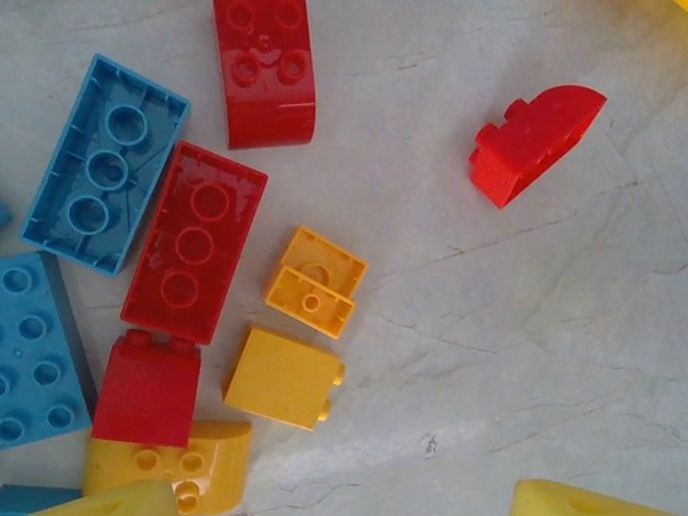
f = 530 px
> Relative to the red lego at pixel (211,193), does the gripper go toward or away from it when sliding slightly left in the camera's view?
Options: toward | away from
toward
> To bring the blue lego at pixel (126,120) to the middle of the view, should the viewport pan right or left?
Options: left | right
left
> From the camera's view, to which side is the red lego at pixel (211,193) displaced from the gripper, right or left?
Options: left | right
left
> Of the gripper's right or left sides in the wrist camera view, which one lacks the blue lego at pixel (126,120)?
Options: right | left
right
